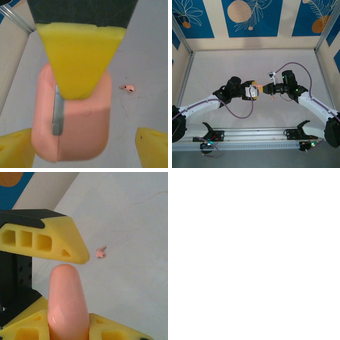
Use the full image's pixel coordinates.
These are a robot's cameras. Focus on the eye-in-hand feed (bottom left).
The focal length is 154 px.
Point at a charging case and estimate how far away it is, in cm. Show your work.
Location: (65, 296)
Opposite edges: (48, 306), (86, 302)
Size in pixels = √((86 - 48)² + (306 - 302)²) = 38 px
True size ≈ 1.9 cm
Distance from the camera = focal length · true size / size in pixels = 154 · 1.9 / 38 = 7.7 cm
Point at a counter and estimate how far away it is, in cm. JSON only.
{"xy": [147, 230], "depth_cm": 30.1}
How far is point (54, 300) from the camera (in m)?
0.076
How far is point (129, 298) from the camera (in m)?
0.275
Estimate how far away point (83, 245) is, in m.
0.107
